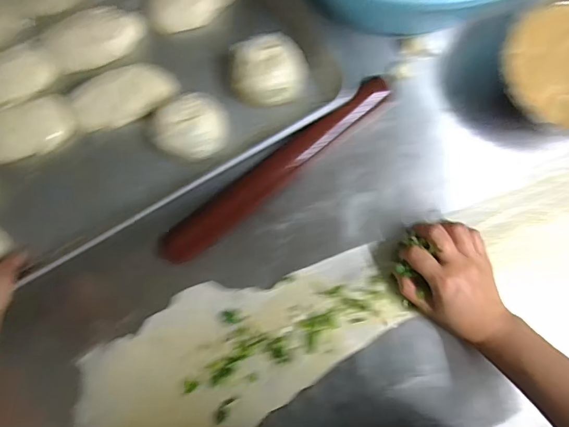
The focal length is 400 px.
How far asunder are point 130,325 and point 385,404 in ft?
1.006

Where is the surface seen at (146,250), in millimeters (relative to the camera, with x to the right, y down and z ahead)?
(-162, 44, 476)

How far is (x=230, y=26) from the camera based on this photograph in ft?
1.667

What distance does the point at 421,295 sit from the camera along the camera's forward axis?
431mm

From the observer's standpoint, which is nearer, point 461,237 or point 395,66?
point 461,237

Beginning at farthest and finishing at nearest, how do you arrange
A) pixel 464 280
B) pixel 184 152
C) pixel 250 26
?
1. pixel 250 26
2. pixel 184 152
3. pixel 464 280

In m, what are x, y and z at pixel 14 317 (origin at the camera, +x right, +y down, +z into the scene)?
(-0.301, 0.116, 0.450)

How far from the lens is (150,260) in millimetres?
478

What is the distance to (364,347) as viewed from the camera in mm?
453

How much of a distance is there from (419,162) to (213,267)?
27.3 centimetres

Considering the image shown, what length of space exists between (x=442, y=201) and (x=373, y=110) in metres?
0.137

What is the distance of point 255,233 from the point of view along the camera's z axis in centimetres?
47.4

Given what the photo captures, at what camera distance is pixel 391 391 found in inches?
17.66

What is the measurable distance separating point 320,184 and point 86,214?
31.2cm

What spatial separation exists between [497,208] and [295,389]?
1.027 feet

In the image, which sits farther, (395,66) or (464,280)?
(395,66)

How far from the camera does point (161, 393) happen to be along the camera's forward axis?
0.469m

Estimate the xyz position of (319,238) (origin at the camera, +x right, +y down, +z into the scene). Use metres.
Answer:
(0.041, 0.029, 0.472)

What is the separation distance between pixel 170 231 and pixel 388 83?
312 millimetres

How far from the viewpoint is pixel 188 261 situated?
1.584 ft

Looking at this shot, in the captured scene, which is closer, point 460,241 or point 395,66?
point 460,241

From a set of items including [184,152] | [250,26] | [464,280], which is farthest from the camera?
[250,26]

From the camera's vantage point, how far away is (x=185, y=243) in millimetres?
480
